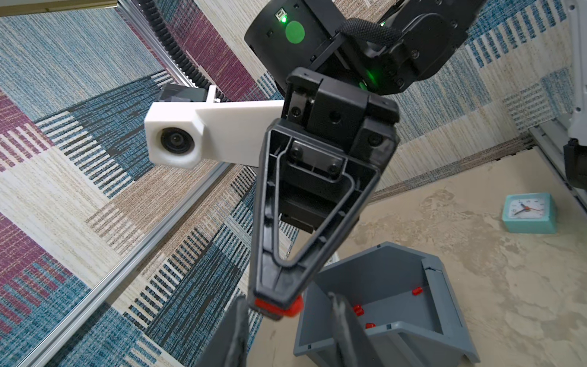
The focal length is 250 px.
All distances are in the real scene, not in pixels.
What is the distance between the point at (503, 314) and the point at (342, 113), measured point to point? roughly 17.1 inches
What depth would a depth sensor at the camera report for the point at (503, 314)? roughly 14.9 inches
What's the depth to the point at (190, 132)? roughly 5.4 inches
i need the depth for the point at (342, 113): roughly 4.8 inches
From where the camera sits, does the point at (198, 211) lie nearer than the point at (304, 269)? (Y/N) N
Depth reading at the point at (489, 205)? roughly 20.2 inches
